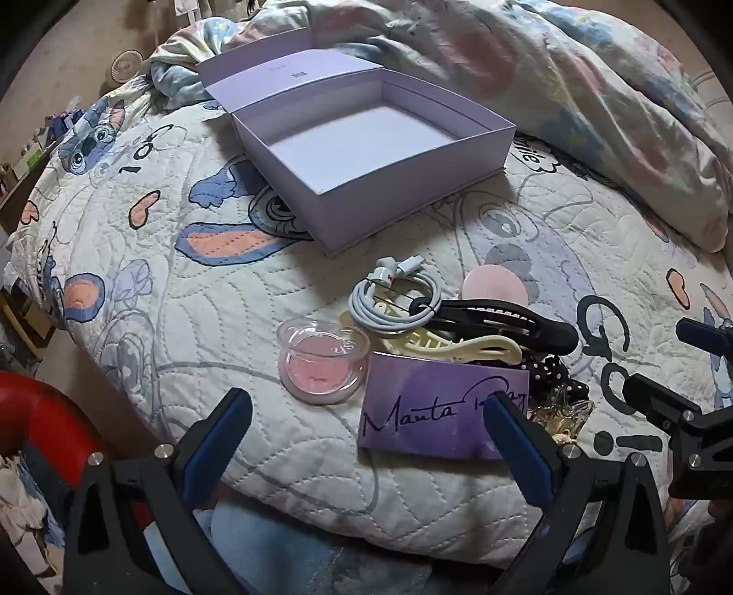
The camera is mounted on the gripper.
Operator: What's the range from the camera to the surface at [141, 185] (centimeters)? Reply in plain English.
Robot: Roughly 27.3 centimetres.
Operator: How far off is the surface at [527, 170] from whoever took this picture (centimeters)? Reply in plain English.
Robot: About 27.0 centimetres from the camera.
Operator: For the log: distance between the surface at [450, 218] and the surface at [129, 253] (centimeters)? Reply in plain English.
Robot: Somewhere around 32.4 centimetres.
